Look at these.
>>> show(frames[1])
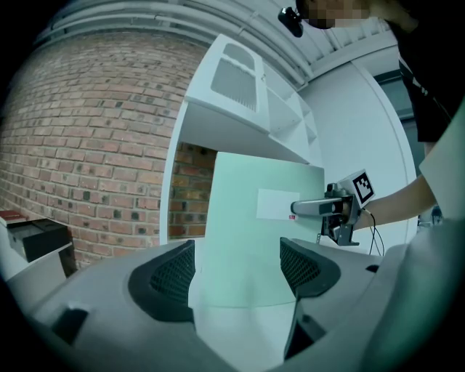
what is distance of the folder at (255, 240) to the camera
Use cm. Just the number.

18.0

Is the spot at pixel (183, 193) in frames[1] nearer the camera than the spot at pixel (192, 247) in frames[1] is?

no

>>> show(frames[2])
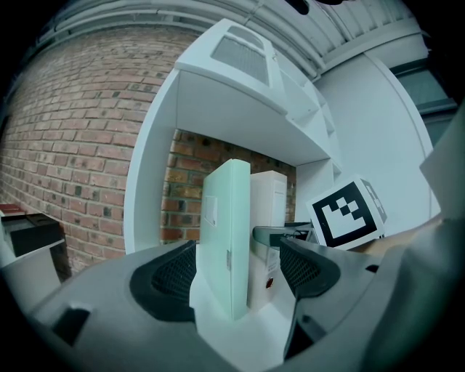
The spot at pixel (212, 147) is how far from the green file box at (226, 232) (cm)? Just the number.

42.1

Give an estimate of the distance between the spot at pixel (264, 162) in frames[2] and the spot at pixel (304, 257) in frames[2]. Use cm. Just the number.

62.5

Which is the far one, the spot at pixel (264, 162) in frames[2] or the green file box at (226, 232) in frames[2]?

spot at pixel (264, 162) in frames[2]

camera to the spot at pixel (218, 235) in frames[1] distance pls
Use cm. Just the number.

18.2

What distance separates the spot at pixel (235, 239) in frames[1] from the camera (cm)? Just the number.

18.0

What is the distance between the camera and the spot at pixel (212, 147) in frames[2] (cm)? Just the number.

49.0

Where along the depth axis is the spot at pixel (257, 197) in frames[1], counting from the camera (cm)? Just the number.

18.9

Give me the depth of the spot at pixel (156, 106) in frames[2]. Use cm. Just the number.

13.0

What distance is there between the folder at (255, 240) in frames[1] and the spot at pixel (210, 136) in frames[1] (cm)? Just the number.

39.7

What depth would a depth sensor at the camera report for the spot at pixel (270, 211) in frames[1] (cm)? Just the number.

18.7

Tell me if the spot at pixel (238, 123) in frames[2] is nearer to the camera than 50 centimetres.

yes

